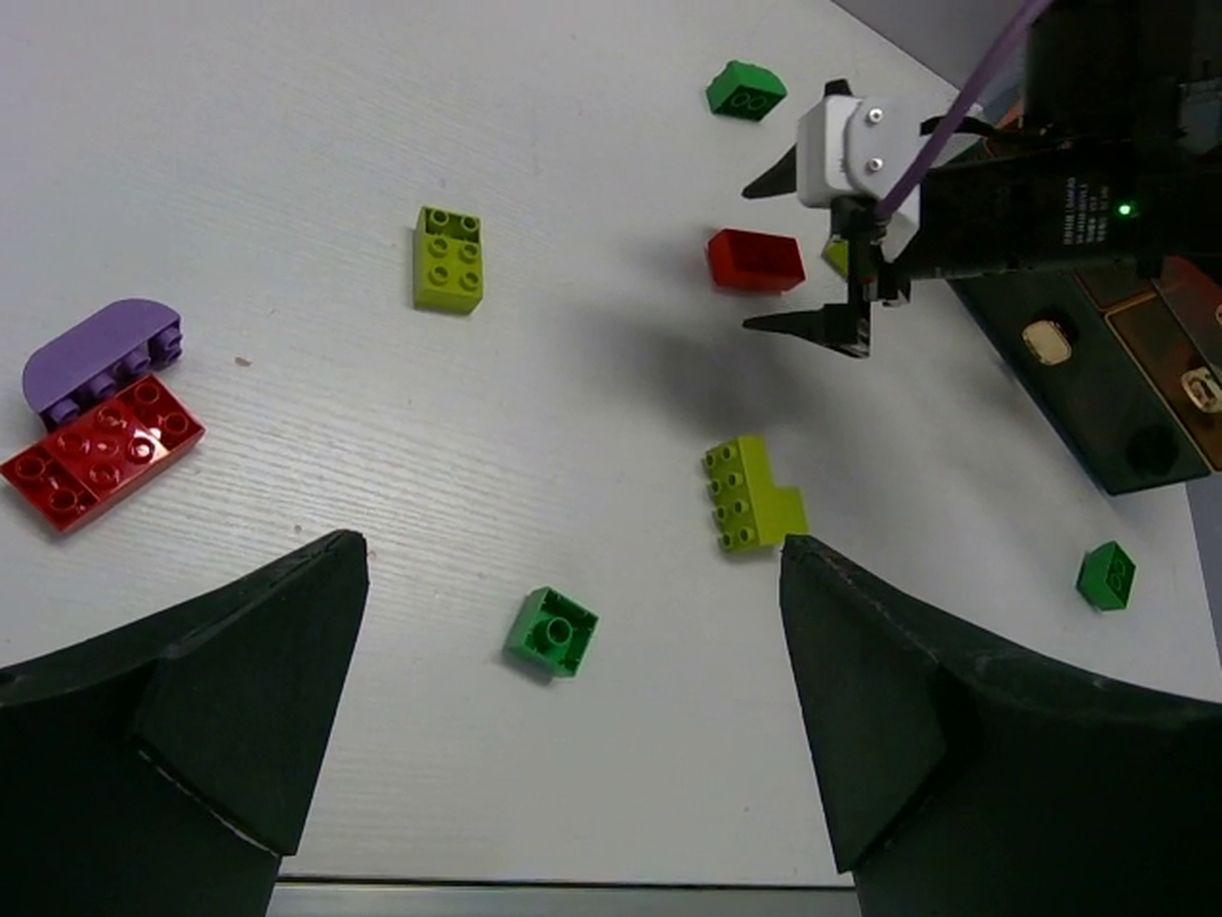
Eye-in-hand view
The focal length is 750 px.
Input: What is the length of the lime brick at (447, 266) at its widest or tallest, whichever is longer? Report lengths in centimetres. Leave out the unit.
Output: 5.0
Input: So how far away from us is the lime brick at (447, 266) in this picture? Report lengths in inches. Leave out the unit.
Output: 15.1
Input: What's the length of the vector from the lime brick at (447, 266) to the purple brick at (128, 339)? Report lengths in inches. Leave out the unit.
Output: 5.9
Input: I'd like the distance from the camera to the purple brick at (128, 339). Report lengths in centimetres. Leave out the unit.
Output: 29.0
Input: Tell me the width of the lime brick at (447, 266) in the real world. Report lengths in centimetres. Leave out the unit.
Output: 3.5
